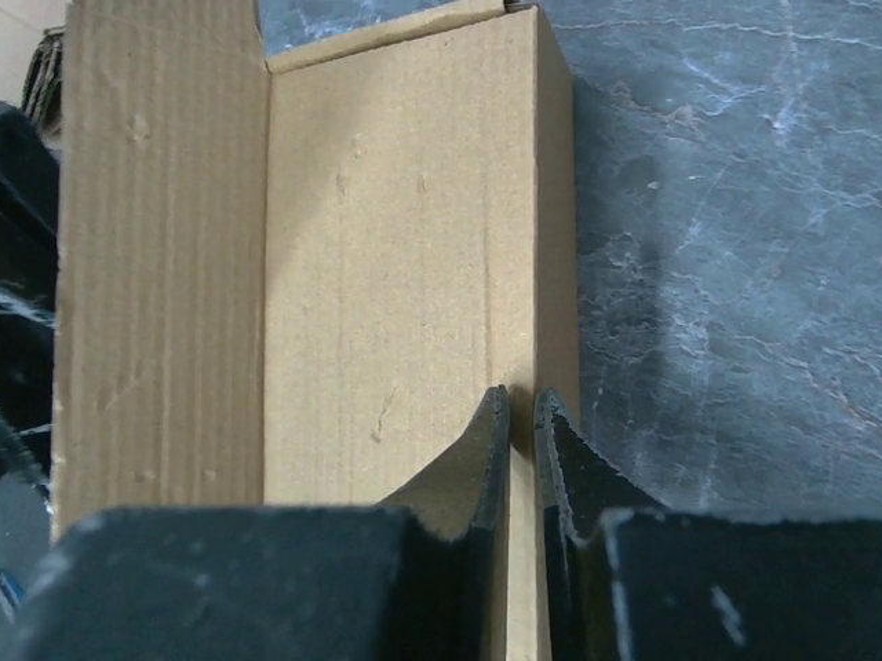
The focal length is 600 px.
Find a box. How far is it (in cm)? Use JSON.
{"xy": [320, 274], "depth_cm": 17.8}
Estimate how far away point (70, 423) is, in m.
0.144
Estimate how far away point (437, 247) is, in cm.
16.3
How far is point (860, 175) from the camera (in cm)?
15.9
